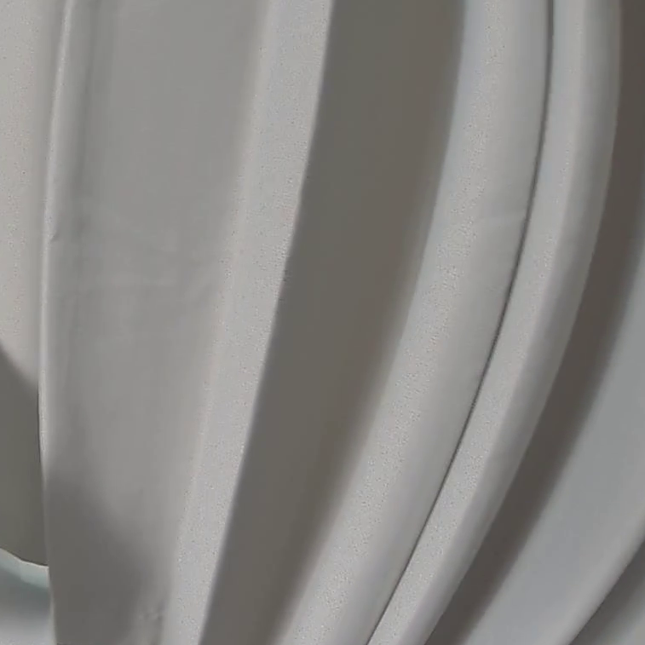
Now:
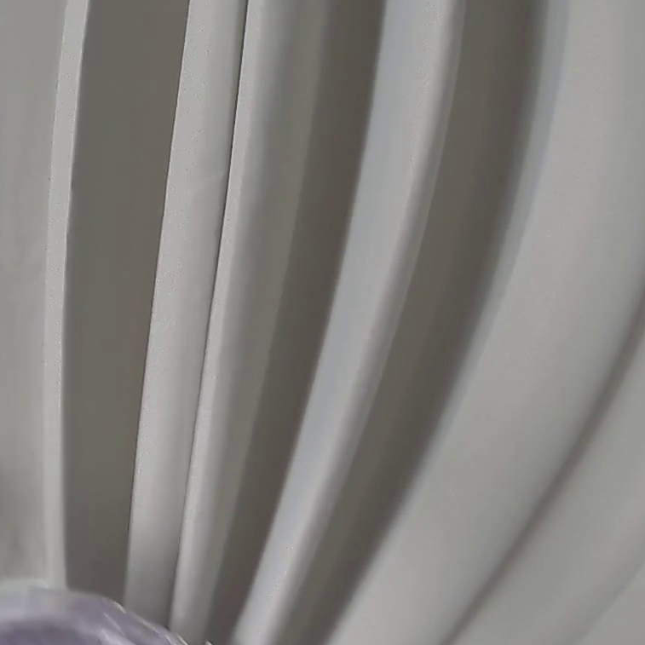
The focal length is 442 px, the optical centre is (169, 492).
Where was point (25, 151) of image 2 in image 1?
[203, 155]
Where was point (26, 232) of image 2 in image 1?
[195, 255]
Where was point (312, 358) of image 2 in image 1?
[563, 465]
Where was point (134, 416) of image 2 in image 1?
[311, 500]
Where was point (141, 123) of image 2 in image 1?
[379, 134]
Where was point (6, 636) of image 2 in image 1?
out of view
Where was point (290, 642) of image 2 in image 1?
out of view
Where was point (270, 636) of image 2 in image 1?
out of view
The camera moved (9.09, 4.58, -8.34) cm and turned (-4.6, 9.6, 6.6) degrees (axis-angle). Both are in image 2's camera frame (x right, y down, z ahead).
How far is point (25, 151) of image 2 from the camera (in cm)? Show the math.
In image 1: (203, 155)
Lens distortion: too large to triangulate
Depth by eye ≈ 36.4 cm
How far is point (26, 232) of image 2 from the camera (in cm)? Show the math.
In image 1: (195, 255)
Lens distortion: too large to triangulate
Depth by eye ≈ 41.2 cm
